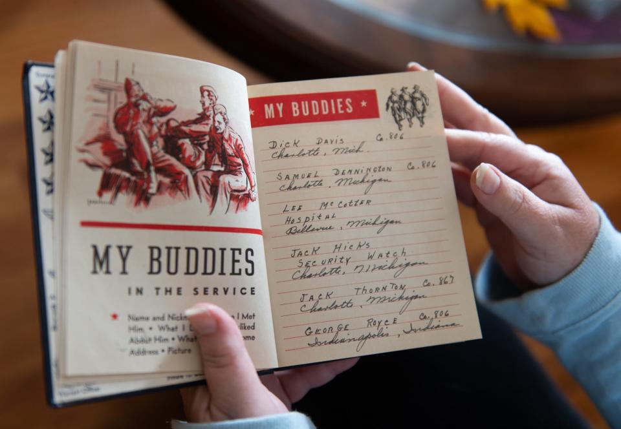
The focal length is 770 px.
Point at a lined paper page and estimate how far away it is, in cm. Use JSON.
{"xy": [360, 216], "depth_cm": 41.4}
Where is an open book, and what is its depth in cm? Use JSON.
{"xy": [234, 216], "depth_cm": 38.2}
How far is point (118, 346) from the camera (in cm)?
35.0
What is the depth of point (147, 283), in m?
0.360
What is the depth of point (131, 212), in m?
0.361
